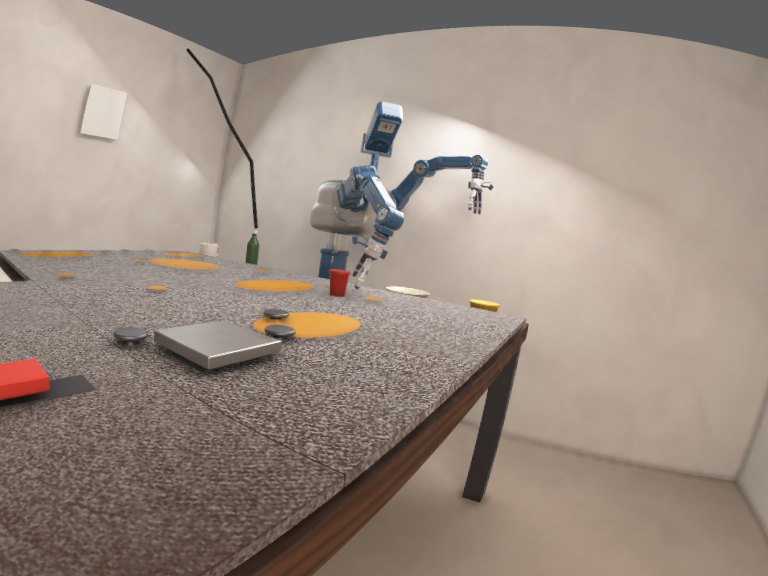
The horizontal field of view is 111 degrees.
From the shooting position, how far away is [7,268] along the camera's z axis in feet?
3.302

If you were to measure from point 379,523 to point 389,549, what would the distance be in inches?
5.46

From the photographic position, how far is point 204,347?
0.485 m

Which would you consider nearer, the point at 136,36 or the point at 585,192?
the point at 585,192

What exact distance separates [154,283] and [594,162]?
78.54 inches

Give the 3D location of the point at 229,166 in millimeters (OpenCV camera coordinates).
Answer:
(-1257, -989, 2973)

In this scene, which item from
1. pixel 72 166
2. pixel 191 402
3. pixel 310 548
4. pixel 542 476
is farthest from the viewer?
pixel 72 166

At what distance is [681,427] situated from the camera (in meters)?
1.592

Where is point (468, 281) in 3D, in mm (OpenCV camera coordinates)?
(458, -35, 2127)

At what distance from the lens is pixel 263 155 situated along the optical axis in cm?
278.9

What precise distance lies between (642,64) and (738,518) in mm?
2332

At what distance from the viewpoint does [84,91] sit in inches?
71.05

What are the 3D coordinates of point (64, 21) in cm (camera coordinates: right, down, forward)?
(-197.9, -165.1, 149.6)

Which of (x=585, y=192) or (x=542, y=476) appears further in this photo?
(x=585, y=192)

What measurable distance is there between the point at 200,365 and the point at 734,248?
223.5 cm

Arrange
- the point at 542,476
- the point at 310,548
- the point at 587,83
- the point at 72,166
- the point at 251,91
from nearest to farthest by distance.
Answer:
1. the point at 310,548
2. the point at 542,476
3. the point at 587,83
4. the point at 72,166
5. the point at 251,91

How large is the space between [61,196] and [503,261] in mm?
2673

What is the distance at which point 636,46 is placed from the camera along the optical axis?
158.1cm

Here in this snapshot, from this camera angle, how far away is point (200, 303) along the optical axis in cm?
85.6

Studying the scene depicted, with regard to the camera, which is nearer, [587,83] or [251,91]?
[587,83]

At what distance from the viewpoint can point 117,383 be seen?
37.8 cm

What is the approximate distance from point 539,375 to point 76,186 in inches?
117.42

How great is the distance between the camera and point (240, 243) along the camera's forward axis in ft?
9.610
